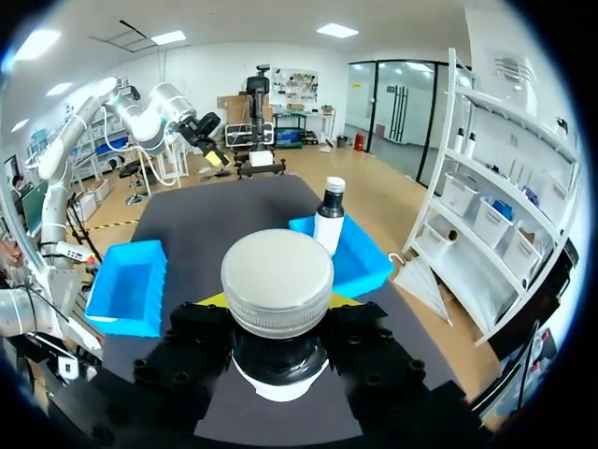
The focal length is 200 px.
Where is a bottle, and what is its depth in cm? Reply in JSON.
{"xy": [331, 212], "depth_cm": 41.1}
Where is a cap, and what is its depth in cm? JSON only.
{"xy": [277, 275], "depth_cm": 7.2}
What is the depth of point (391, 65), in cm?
263.5
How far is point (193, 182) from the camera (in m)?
2.559
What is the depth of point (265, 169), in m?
2.636
